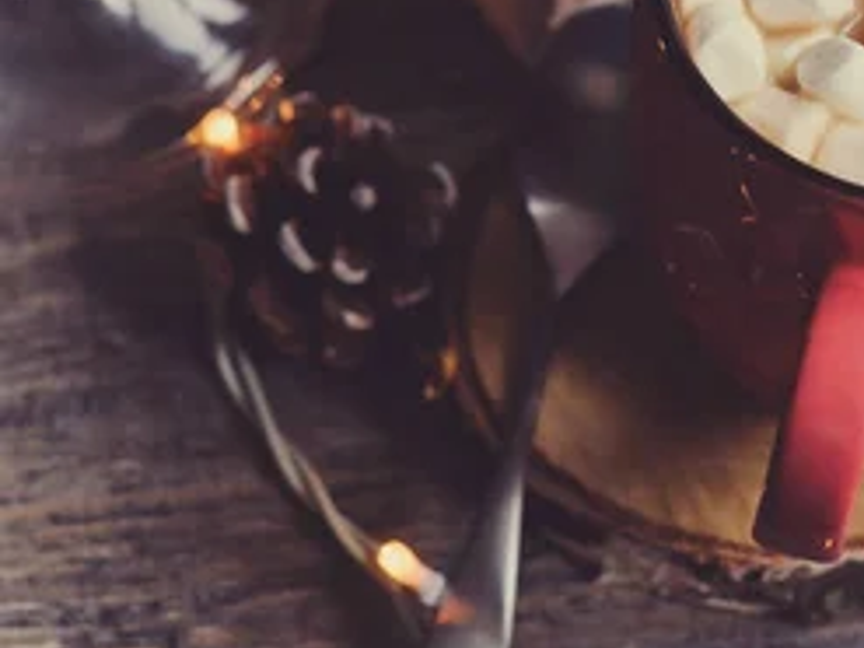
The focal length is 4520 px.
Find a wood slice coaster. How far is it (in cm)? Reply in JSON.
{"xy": [711, 446], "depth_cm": 77.4}
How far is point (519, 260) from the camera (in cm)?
79.5
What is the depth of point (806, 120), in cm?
72.0
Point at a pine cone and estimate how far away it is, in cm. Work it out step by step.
Position in the image: (330, 239)
Edges: (257, 124), (428, 383)
Apparent size = sqrt((428 - 257)^2 + (383 - 124)^2) = 310 px
Real size: about 5.4 cm
Depth = focal length * real size / apparent size = 4520 * 5.4 / 310 = 78.7 cm
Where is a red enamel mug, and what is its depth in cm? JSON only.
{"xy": [851, 246], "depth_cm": 71.3}
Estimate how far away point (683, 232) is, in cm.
74.8
